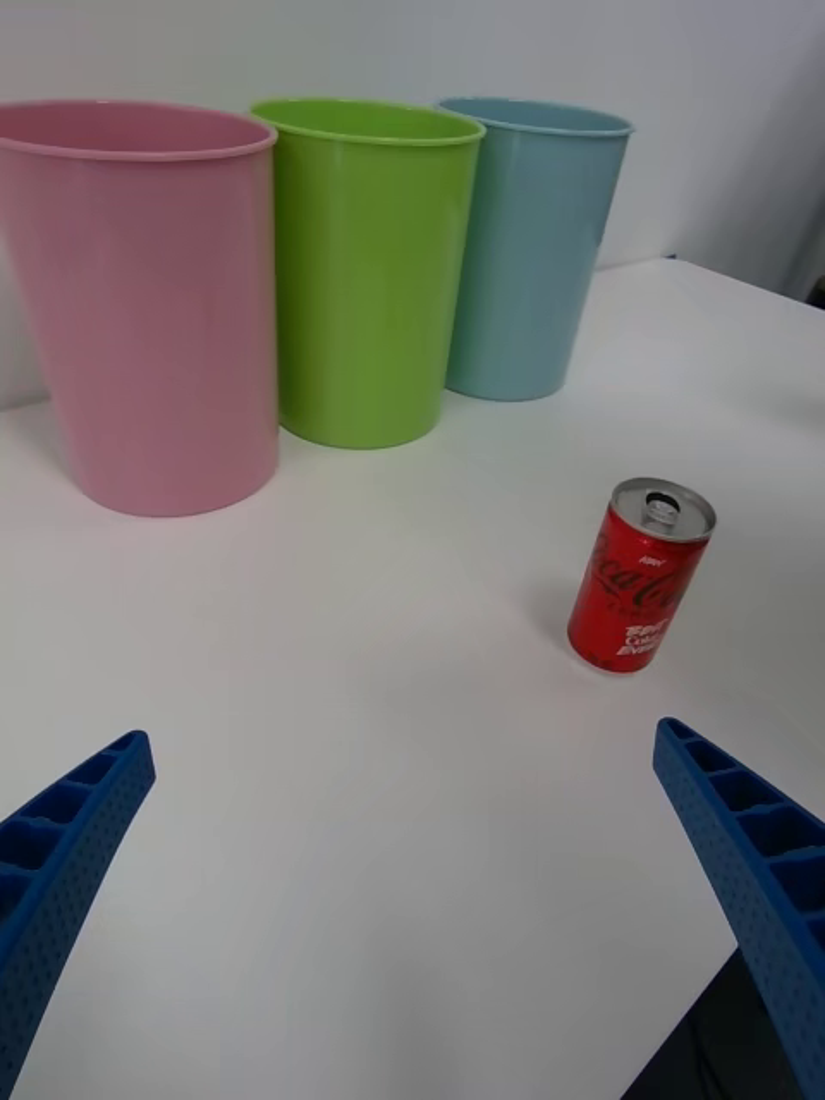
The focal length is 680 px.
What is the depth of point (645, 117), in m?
0.851
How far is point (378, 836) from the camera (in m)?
0.299
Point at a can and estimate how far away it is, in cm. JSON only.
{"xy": [638, 574], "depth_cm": 33.6}
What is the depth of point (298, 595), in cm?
41.7
